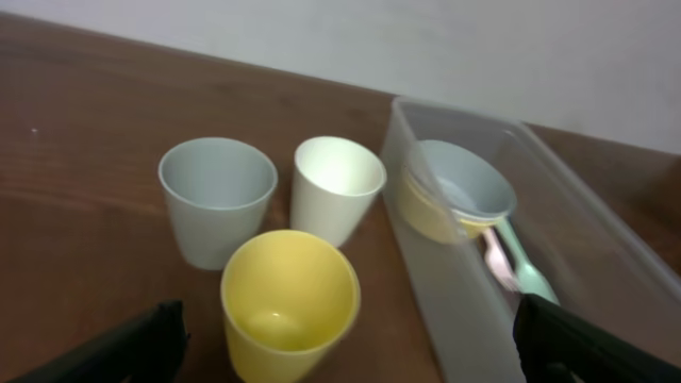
To reach the container located at 615,286, the white cup located at 338,176 would have to move horizontally in the image, toward the right.
Compared with the yellow cup located at 289,287, the jaws are further to the right in the image.
The white cup located at 338,176 is the target; the vertical direction the container located at 615,286 needs to travel in the image is up.
Looking at the image, the yellow cup located at 289,287 is positioned relative to the white cup located at 338,176 in this vertical direction: down.
